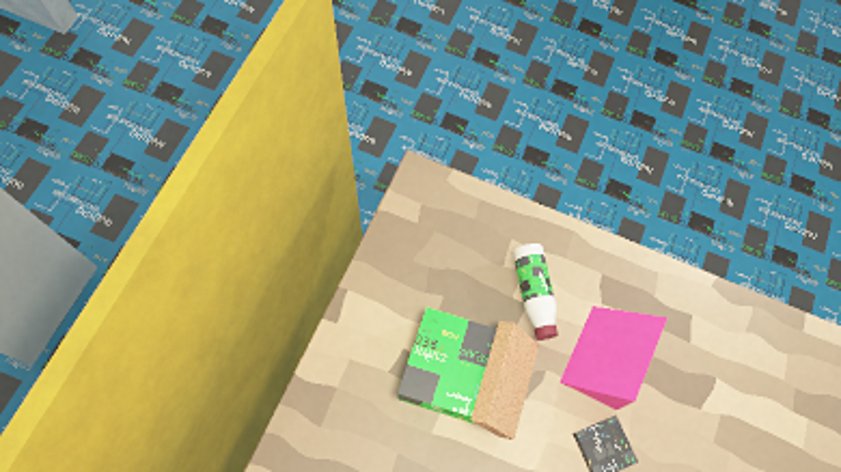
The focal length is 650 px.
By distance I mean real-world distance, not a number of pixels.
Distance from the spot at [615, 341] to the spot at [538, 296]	11.8 centimeters
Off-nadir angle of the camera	23 deg
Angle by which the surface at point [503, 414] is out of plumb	37 deg
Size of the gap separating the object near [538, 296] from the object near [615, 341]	3.4 centimeters
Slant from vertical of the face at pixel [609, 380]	48 deg
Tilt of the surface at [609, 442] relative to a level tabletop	4 deg
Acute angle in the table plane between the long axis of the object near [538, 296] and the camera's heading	13 deg
